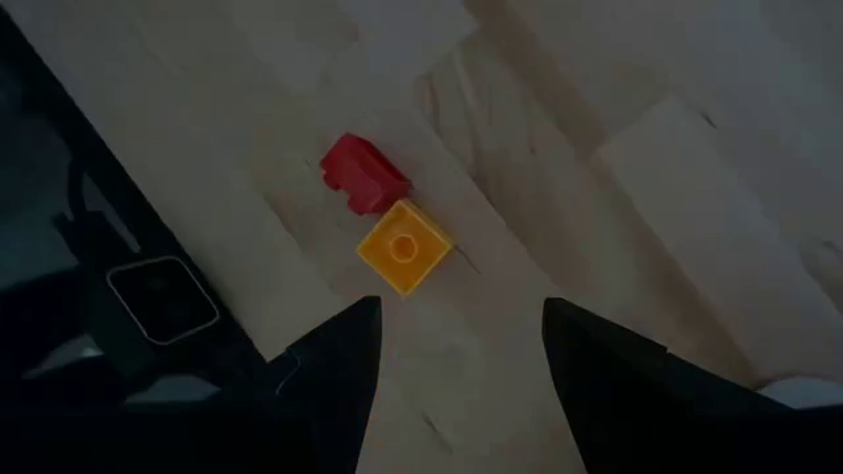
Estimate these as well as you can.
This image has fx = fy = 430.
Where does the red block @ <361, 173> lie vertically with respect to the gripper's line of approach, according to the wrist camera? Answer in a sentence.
On the wrist cam picture, the red block @ <361, 173> is away from where the fingers aim, vertically, by 1.8 centimeters up.
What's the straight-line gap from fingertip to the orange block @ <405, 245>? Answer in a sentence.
The gap from the gripper tips to the orange block @ <405, 245> is around 8.6 centimeters.
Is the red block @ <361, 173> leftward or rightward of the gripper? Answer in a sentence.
For alignment with the red block @ <361, 173>, the direction of travel is left.
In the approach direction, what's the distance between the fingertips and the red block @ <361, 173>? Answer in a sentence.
Along the gripper's pointing direction, the red block @ <361, 173> lies ahead of the fingertips by 8.6 centimeters.
